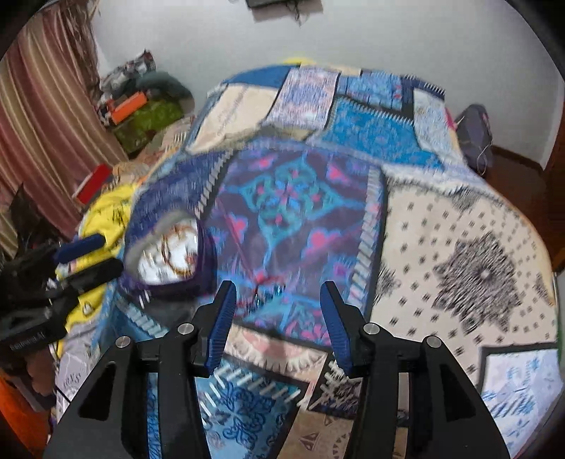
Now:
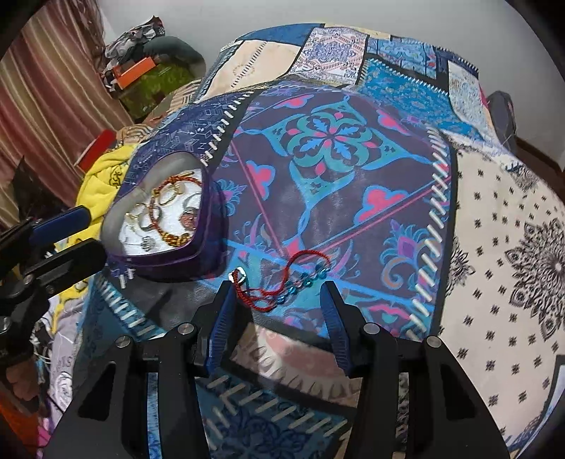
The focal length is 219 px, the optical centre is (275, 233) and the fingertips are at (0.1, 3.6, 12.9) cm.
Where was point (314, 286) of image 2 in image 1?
[274, 300]
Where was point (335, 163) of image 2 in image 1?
[289, 215]
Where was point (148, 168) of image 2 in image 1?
[154, 217]
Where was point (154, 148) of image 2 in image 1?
[157, 198]
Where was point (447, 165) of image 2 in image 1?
[378, 207]
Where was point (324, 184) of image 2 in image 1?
[281, 231]
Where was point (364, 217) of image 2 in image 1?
[309, 252]
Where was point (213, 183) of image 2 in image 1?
[205, 230]
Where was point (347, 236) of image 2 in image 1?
[296, 265]
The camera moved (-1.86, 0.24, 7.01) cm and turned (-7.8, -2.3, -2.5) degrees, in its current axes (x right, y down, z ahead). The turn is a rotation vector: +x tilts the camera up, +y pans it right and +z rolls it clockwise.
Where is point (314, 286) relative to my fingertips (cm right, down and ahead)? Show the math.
In image 1: (274, 300)
Lens distortion: too large to triangulate
Estimated depth: about 12.5 cm
Right of the camera: about 2.3 cm
Down from the camera: about 3.2 cm
From the fingertips = (right, down, depth) - fingertips = (2.3, 3.2, 12.5) - (0.1, 3.6, 12.9) = (2.2, -0.4, -0.4) cm
Between the fingers? maybe
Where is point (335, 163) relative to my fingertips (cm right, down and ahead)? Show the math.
In image 1: (289, 215)
Lens distortion: too large to triangulate
Estimated depth: about 14.6 cm
Right of the camera: about 4.3 cm
Down from the camera: about -5.0 cm
From the fingertips = (right, down, depth) - fingertips = (4.3, -5.0, 14.6) - (0.1, 3.6, 12.9) = (4.2, -8.6, 1.7) cm
Between the fingers? no
